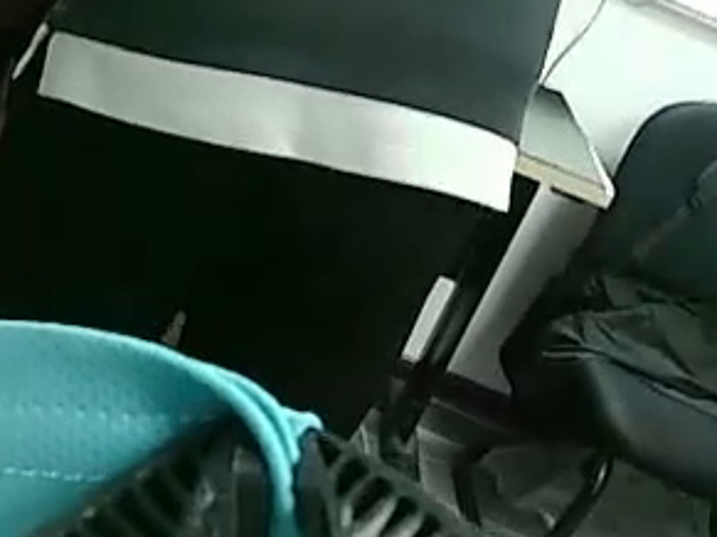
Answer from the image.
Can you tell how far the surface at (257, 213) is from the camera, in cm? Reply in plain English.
The camera sees the surface at (257, 213) at a depth of 83.7 cm.
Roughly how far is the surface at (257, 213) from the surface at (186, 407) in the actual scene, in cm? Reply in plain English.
The surface at (257, 213) and the surface at (186, 407) sit about 70.5 cm from each other.
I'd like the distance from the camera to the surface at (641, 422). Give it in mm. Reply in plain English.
The depth of the surface at (641, 422) is 1746 mm.
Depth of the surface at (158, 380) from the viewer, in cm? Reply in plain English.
The camera sees the surface at (158, 380) at a depth of 13.8 cm.
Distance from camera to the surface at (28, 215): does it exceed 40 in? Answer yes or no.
no
